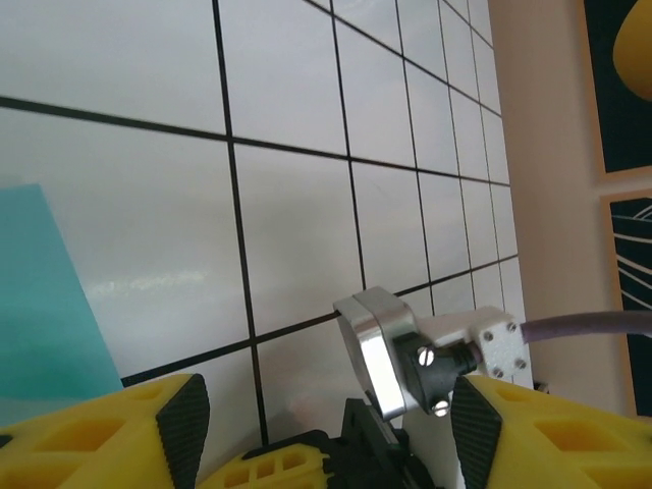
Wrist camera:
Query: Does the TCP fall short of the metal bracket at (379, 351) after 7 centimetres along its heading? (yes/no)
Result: no
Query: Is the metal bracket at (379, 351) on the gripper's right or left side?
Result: right
